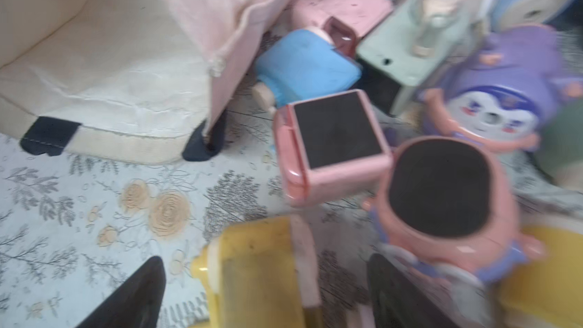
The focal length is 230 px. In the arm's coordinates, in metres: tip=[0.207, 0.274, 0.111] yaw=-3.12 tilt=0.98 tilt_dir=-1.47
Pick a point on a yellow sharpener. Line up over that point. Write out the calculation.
Yellow sharpener: at (259, 287)
Going straight down, the gripper lands at: (275, 274)
Offset right in the image ≈ -0.010 m
Offset up in the image ≈ -0.006 m
Image right, in the arm's axes = (cos(yaw), sin(yaw)) = (cos(-3.12), sin(-3.12)) = (-1.000, -0.022)
Image up, in the arm's axes = (-sin(yaw), cos(yaw)) = (0.022, -1.000)
Move = offset right * image right + offset up * image up = -0.010 * (-1.000, -0.022) + (-0.006) * (0.022, -1.000) = (0.010, 0.006) m
New position = tip + move = (0.207, 0.274) + (0.010, 0.006) = (0.217, 0.280) m
Length of the move = sqrt(0.010^2 + 0.006^2) = 0.012 m
Lined up before moving (within 0.02 m)? 0.012 < 0.02, so yes
